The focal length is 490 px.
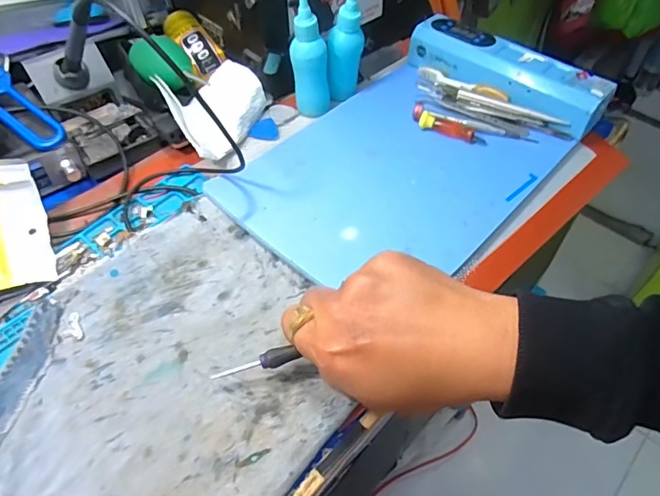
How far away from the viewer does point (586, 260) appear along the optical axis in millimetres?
1434

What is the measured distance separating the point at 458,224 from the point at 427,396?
183 mm

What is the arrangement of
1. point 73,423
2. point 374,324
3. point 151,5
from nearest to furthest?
point 374,324 < point 73,423 < point 151,5

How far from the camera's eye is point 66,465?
293 mm

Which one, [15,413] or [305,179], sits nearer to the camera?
[15,413]

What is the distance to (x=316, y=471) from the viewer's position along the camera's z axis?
299mm

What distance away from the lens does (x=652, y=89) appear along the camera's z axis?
1.957 metres

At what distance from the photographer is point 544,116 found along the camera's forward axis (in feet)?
1.584

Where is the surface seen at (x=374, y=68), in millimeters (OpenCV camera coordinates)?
(52, -209, 573)

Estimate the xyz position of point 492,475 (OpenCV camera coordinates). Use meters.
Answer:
(0.345, 0.483, 1.046)

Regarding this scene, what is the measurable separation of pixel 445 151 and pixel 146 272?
28.7cm

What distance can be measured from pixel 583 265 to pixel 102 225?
1.386 m

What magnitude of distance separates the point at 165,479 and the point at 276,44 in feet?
1.280

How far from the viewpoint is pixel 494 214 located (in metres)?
0.415

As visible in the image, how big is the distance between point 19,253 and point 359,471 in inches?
14.11

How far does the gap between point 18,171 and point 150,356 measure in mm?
183

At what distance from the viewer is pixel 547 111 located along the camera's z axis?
0.480 m

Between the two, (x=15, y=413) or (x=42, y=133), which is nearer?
(x=15, y=413)

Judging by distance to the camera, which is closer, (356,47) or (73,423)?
(73,423)

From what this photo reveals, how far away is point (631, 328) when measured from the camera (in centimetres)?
23.5

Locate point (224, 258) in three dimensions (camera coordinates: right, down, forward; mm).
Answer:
(-84, 8, 389)

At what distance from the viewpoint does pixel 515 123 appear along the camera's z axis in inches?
19.20

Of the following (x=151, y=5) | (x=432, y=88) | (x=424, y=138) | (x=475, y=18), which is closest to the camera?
(x=424, y=138)
